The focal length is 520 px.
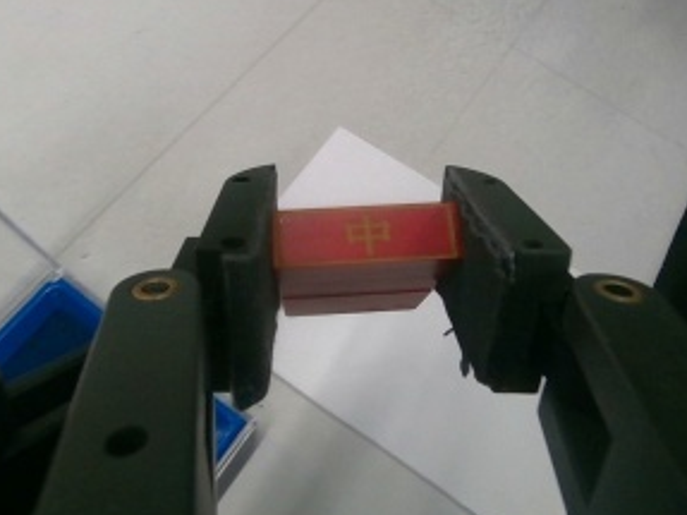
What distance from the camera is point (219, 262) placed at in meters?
0.08

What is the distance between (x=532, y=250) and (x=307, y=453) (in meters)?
0.12

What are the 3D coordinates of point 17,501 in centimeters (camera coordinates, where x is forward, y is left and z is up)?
(6.2, 4.0, -3.0)

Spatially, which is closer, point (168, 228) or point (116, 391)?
point (116, 391)

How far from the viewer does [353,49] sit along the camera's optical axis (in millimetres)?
251

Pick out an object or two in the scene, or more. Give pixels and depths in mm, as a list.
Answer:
- small red block (367, 255): 99 mm

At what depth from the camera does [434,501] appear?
176mm

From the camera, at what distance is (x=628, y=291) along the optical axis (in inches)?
3.16

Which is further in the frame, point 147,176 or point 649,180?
point 649,180

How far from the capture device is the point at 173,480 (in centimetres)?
4.8

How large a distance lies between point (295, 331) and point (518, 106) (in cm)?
15.3

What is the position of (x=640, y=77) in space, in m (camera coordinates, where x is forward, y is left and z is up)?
(0.269, -0.151, 0.091)

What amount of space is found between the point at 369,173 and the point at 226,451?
0.409ft

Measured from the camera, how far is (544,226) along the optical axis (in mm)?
90

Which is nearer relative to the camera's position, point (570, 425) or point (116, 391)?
point (116, 391)

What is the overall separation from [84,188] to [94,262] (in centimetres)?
3.3

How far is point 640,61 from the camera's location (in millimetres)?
274

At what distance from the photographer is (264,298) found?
87 millimetres
